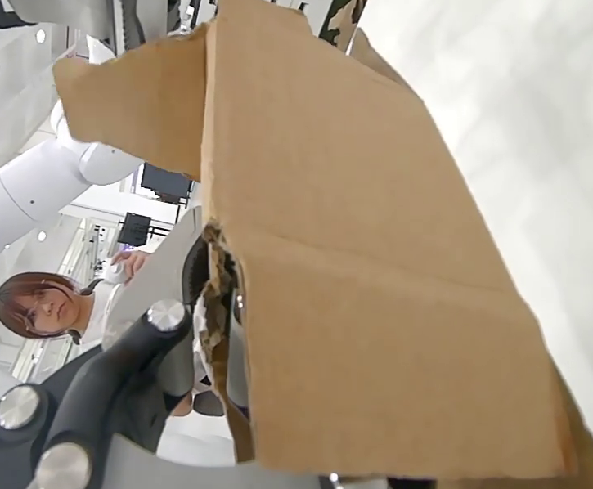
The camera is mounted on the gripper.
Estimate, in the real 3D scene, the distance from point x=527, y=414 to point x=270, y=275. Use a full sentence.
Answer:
A string stretched from point x=527, y=414 to point x=270, y=275 would measure 5 cm.
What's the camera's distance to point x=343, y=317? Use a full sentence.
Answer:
The depth of point x=343, y=317 is 6 cm.
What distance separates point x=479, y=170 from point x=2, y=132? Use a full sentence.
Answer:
The actual distance between point x=479, y=170 and point x=2, y=132 is close to 603 cm.
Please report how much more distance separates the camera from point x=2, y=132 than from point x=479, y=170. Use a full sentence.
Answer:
The depth gap between point x=479, y=170 and the farther point x=2, y=132 is 419 cm.
